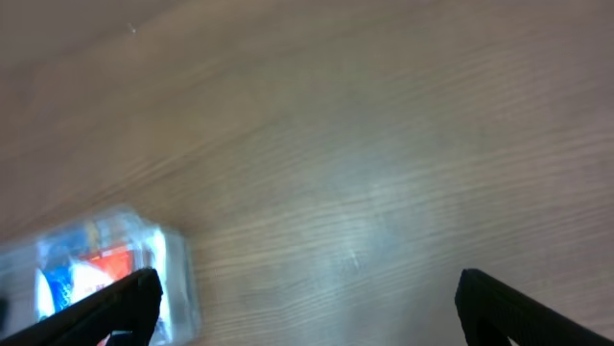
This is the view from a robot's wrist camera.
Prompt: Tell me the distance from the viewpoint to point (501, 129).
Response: Approx. 32.2 cm.

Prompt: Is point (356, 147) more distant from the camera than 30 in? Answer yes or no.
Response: No.

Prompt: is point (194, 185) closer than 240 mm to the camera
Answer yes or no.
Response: No.

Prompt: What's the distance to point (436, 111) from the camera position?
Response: Approx. 34.3 cm.

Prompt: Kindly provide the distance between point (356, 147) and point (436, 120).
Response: Approx. 9.2 cm.

